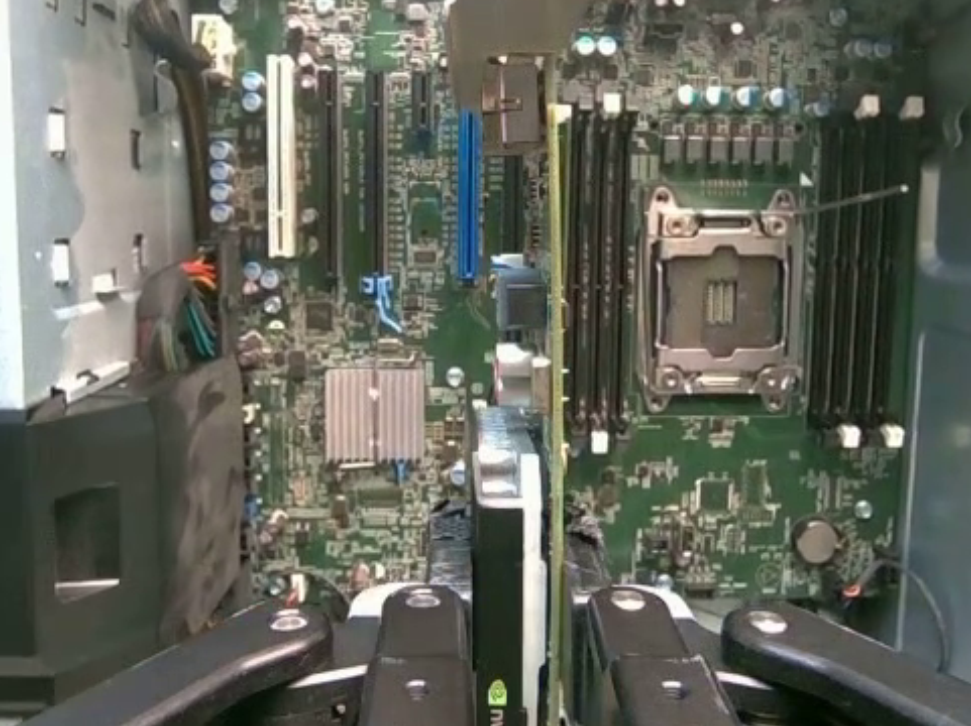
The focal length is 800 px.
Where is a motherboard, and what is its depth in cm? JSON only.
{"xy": [737, 154], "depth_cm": 35.5}
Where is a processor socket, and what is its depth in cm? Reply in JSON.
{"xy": [719, 295], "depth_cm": 36.3}
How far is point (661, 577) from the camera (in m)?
0.375
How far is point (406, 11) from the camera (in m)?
0.350
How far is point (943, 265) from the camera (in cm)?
35.0
